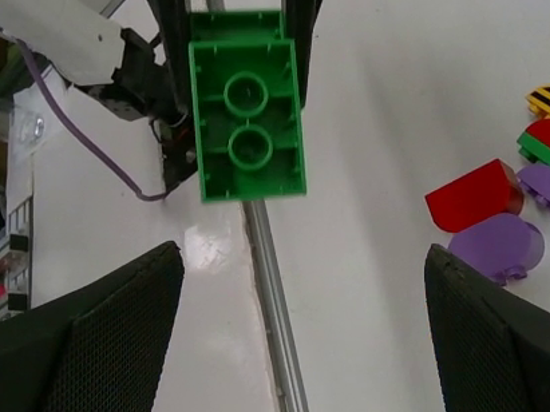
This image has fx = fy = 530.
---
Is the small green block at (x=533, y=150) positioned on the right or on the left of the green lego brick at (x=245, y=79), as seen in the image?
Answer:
Right.
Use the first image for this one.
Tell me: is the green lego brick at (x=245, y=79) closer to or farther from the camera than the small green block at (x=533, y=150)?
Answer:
Closer.
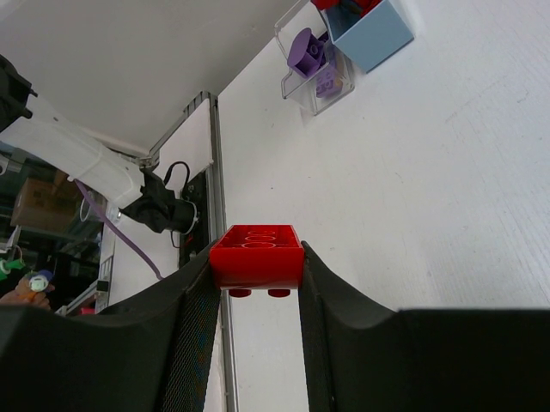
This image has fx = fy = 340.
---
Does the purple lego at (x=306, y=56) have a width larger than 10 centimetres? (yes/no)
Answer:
No.
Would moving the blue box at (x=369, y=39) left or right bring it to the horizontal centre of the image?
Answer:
Left.
